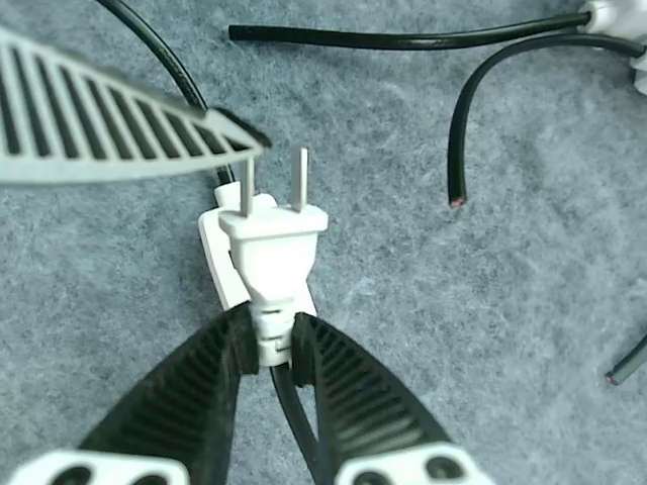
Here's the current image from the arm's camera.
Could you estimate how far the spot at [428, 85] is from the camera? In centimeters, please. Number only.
19.6

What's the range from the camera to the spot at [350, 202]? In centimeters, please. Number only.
19.2

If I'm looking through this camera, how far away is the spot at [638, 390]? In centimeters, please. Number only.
19.6

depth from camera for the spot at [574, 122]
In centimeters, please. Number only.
19.7

